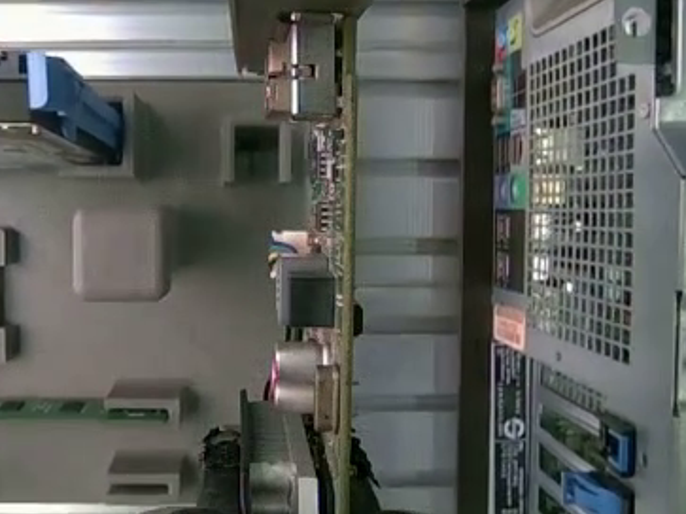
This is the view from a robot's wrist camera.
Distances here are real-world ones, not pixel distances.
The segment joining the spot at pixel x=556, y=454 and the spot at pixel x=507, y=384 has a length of 4 cm.
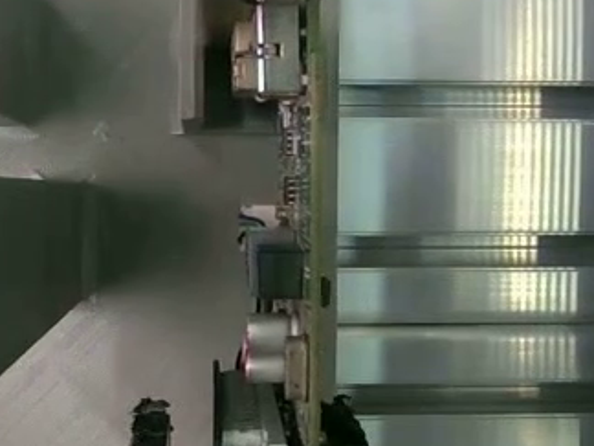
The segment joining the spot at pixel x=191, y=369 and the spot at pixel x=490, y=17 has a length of 12 cm.
